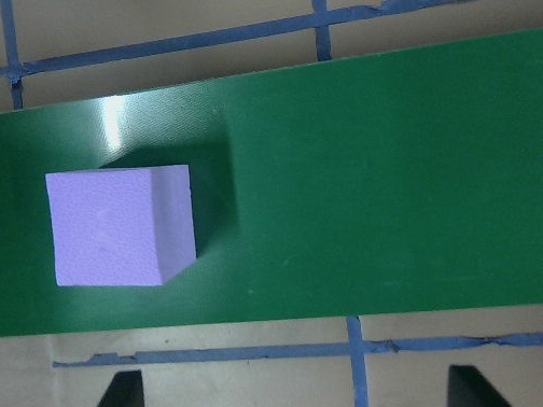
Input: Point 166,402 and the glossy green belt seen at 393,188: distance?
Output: 25.7 cm
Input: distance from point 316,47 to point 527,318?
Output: 24.2 cm
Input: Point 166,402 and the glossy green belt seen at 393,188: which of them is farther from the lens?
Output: point 166,402
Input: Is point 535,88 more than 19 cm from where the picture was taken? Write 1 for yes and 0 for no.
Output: 1
